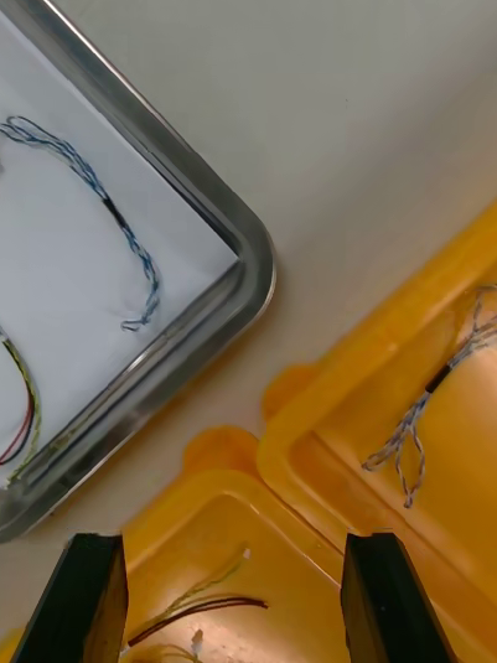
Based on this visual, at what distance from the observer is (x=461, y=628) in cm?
26.9

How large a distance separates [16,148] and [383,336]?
0.708ft

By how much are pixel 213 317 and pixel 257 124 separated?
0.11 metres

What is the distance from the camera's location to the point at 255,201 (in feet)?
0.89

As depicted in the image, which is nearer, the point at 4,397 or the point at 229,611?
the point at 4,397

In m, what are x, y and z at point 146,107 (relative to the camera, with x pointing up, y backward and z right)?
(0.120, -0.255, -0.054)

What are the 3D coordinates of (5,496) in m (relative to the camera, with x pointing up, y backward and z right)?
(-0.103, -0.304, -0.152)

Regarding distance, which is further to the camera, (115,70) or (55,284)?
(55,284)

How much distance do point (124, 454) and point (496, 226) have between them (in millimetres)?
244

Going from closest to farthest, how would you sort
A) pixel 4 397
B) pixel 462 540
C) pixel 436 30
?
pixel 436 30 → pixel 4 397 → pixel 462 540

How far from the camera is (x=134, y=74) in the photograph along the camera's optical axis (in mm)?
252

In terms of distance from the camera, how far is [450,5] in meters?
0.25

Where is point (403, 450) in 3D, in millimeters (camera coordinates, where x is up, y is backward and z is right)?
(-74, -310, 96)

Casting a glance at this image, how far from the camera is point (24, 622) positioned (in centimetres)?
34.3

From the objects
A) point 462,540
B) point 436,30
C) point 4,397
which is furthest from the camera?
point 462,540

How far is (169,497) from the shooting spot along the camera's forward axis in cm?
24.3

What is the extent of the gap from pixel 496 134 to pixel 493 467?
20.1cm

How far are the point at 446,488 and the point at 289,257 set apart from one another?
18.0 centimetres

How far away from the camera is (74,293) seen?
27.9 centimetres

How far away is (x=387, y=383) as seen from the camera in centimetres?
29.9

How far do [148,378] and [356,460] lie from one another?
139mm

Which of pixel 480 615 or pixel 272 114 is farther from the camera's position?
pixel 480 615

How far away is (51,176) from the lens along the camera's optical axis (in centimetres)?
26.2
